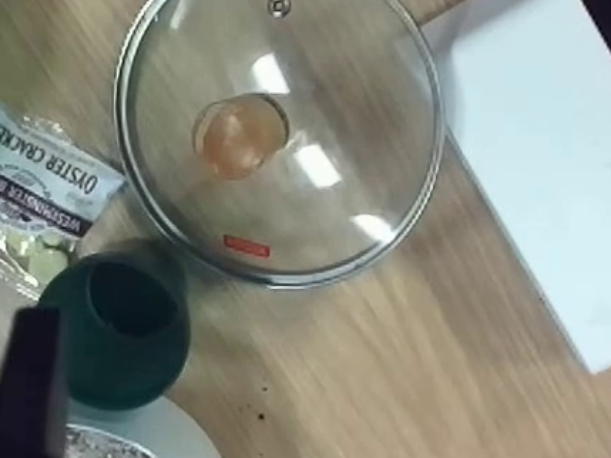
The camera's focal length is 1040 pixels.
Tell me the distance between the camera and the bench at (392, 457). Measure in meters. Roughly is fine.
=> around 0.59 m
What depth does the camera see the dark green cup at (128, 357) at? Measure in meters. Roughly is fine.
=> around 0.50 m
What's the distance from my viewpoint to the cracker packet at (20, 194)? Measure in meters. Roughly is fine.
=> around 0.54 m
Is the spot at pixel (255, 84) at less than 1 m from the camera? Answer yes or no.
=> yes
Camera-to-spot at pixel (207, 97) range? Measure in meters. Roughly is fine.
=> around 0.55 m
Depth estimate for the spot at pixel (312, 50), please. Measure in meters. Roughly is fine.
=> around 0.54 m
